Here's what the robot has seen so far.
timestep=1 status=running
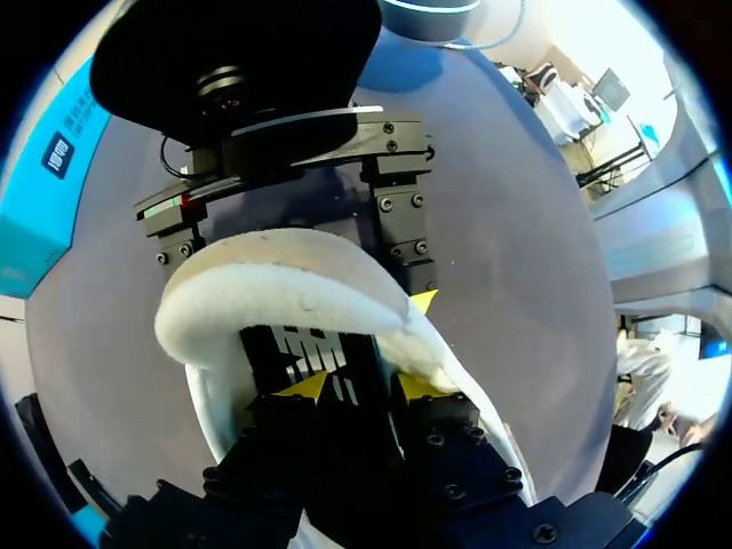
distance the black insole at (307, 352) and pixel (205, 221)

12.4 cm

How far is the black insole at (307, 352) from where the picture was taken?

10.0 cm

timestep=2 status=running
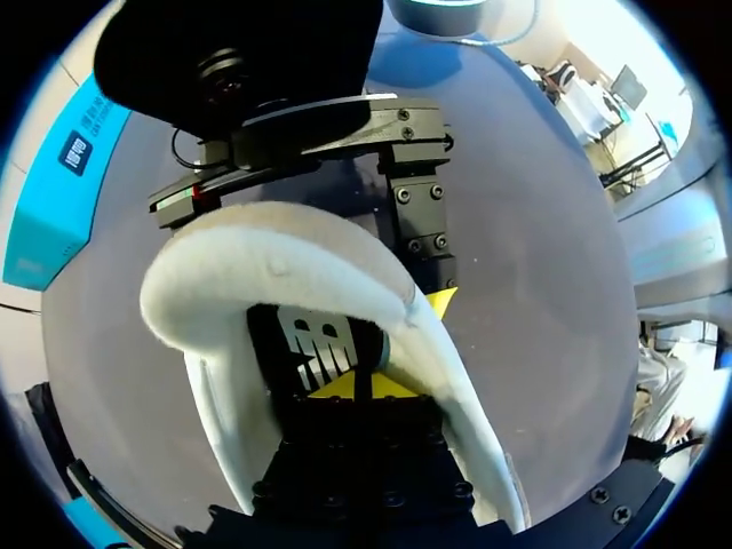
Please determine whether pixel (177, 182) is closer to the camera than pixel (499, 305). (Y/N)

Y

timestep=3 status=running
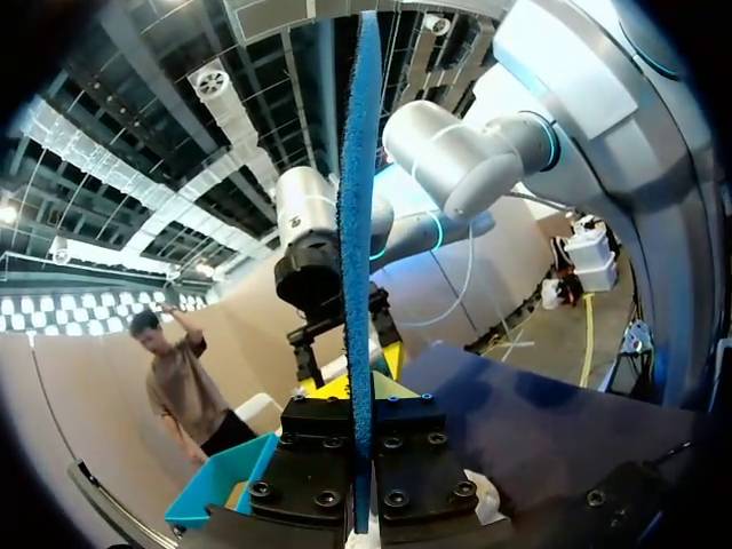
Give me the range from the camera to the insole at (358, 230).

5.6 cm

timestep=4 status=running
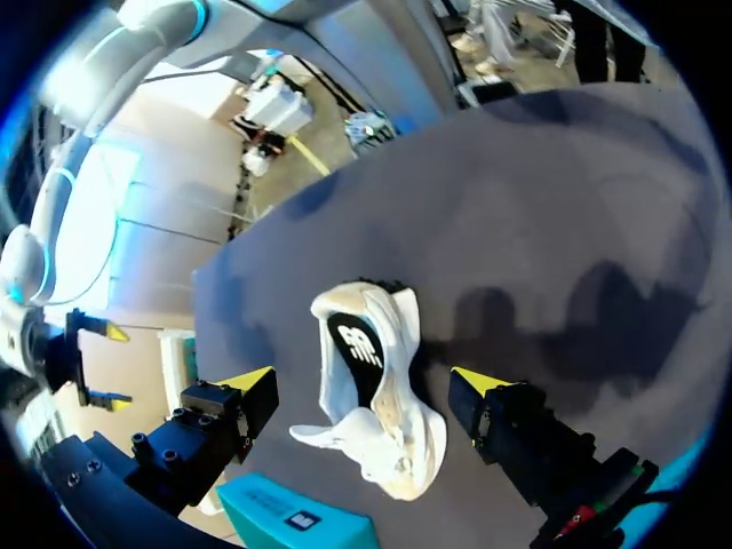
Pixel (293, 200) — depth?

46.5 cm

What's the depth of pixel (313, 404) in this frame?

36.4 cm

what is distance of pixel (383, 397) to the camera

18.7 cm

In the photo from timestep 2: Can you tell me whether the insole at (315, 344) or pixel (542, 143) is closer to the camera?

The insole at (315, 344)

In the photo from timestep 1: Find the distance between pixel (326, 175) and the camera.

16.0 cm

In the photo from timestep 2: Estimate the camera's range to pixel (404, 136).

7.3 cm

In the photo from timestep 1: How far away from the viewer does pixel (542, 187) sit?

19.2 cm

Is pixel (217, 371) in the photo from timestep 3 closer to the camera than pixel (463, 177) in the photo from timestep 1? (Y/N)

N

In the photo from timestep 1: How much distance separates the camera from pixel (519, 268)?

17.0 cm

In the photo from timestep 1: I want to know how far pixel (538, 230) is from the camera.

18.0 cm

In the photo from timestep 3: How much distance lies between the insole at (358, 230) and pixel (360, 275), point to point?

1.1 cm

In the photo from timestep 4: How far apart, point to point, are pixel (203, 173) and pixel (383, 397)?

255.2 cm

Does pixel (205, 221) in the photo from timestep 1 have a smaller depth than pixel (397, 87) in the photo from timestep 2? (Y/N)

Y

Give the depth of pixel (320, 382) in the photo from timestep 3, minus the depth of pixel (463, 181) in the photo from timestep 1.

8.2 cm

